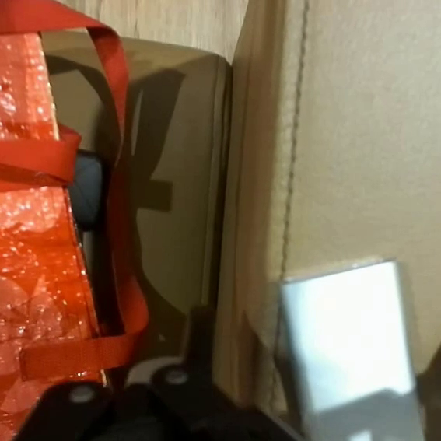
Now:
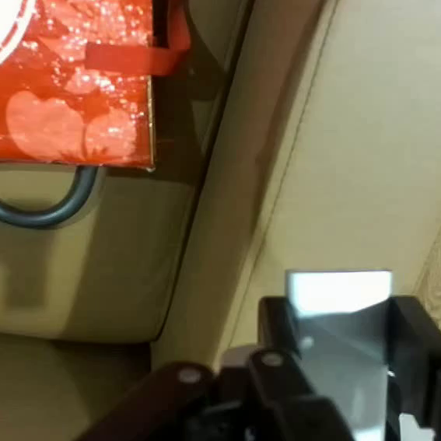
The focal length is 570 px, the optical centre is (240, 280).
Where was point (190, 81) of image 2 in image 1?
[163, 348]
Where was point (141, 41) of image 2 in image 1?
[86, 333]
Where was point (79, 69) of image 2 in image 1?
[15, 383]
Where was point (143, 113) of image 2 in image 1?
hidden
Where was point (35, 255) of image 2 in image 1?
out of view
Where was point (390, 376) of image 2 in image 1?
moved
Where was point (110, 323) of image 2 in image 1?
out of view
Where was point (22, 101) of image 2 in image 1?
out of view
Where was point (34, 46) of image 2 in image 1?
out of view
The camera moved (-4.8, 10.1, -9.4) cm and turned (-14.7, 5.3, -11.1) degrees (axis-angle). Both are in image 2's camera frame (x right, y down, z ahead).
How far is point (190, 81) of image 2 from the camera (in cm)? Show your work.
Match in image 1: (163, 348)
Lens distortion: small
Without the rotation = (163, 348) rotated by (14.7, -5.3, 11.1) degrees = (110, 180)
Parallax in y = 180 - 81 = 99 px
Pixels from centre = 180 - 280 = -100 px
Depth = (focal length · move down - pixels from centre · move ahead) / parallax = (570 · 10.1 - (-100) · (-9.4)) / 99 = (5757 - 940) / 99 = 4817 / 99 = 48.7 cm
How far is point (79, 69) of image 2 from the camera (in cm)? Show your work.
Match in image 1: (15, 383)
Lens distortion: small
Without the rotation = (15, 383) rotated by (14.7, -5.3, 11.1) degrees = (-50, 185)
Parallax in x = -50 - 79 = -129 px
Pixels from centre = -50 - 240 = -290 px
Depth = (focal length · move right - pixels from centre · move ahead) / parallax = (570 · (-4.8) - (-290) · (-9.4)) / (-129) = (-2736 - 2726) / (-129) = -5462 / (-129) = 42.3 cm
